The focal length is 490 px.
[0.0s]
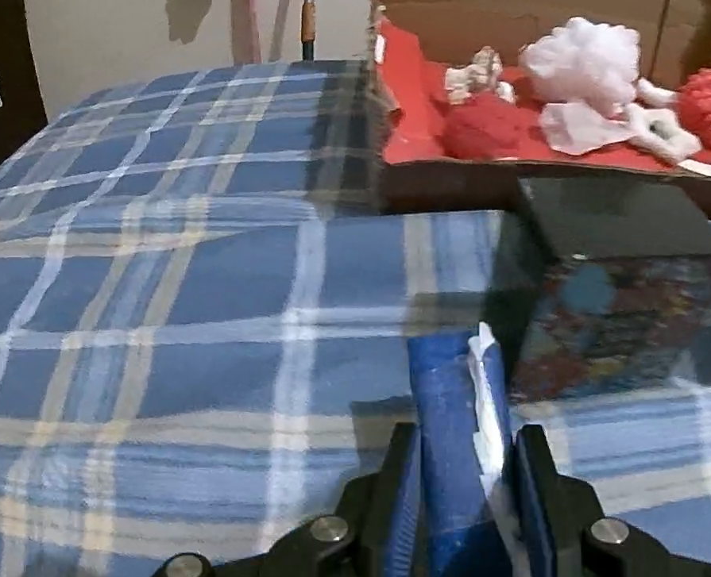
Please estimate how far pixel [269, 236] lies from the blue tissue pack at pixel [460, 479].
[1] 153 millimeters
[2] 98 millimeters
1
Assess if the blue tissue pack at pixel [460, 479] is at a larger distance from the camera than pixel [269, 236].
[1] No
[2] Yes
1
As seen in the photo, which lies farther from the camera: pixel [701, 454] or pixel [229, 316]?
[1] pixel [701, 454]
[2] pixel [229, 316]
2
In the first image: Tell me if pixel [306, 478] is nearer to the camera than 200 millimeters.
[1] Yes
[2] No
1
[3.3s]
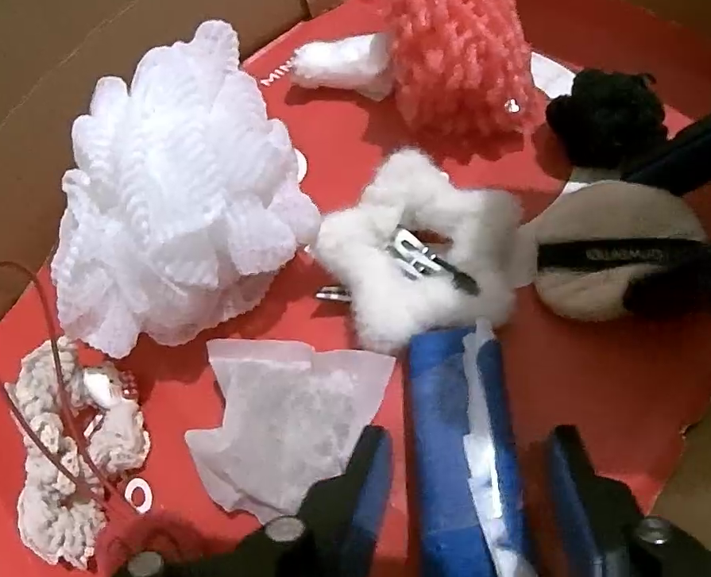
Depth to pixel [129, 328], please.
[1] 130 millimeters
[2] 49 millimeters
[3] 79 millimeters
1
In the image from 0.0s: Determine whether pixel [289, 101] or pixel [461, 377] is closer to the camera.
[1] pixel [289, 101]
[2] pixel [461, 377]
2
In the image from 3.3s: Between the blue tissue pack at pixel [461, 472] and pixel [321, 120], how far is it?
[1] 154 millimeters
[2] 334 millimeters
1
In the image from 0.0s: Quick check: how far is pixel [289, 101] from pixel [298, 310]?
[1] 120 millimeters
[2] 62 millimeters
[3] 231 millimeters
3
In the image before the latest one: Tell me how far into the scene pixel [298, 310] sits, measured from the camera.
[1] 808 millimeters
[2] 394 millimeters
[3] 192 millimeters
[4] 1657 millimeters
3
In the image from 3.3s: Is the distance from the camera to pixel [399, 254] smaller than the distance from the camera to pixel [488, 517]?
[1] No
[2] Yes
1
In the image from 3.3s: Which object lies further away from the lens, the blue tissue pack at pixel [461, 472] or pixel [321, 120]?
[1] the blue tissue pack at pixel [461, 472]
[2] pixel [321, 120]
2
